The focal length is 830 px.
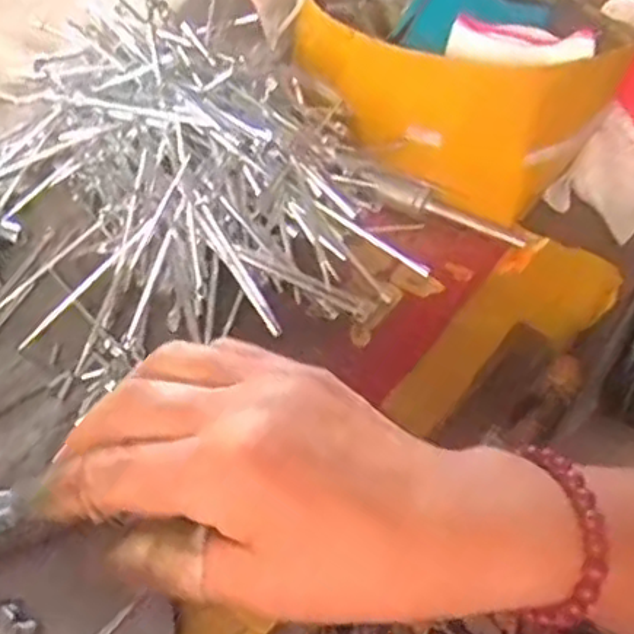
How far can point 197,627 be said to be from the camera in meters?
0.300

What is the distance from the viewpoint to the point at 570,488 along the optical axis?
292mm

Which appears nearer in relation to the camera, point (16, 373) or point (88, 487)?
point (88, 487)

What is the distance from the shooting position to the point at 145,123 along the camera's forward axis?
410 millimetres

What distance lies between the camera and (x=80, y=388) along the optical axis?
0.372m

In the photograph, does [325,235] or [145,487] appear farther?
[325,235]

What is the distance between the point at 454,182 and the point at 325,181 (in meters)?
0.076

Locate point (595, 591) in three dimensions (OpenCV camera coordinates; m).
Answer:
(0.091, 0.090, 0.277)

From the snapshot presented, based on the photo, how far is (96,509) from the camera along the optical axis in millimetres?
267

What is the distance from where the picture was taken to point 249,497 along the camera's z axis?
260 millimetres

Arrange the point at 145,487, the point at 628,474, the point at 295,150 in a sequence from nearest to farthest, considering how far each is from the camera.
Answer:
the point at 145,487, the point at 628,474, the point at 295,150

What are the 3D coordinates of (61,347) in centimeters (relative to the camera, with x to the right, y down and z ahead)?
(-12.3, 1.5, 39.0)

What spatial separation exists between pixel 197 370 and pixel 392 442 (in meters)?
0.073

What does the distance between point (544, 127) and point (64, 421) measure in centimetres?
27.8

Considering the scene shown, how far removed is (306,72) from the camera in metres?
0.479

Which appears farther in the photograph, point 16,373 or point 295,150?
point 295,150

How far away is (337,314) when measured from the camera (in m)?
0.410

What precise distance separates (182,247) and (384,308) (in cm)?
10.5

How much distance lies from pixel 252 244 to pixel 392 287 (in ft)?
0.247

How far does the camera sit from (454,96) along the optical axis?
1.388ft

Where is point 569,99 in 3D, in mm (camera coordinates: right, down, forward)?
(124, -107, 420)

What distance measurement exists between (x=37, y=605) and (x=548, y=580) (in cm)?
18.0

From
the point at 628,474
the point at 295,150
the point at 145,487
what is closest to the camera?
the point at 145,487
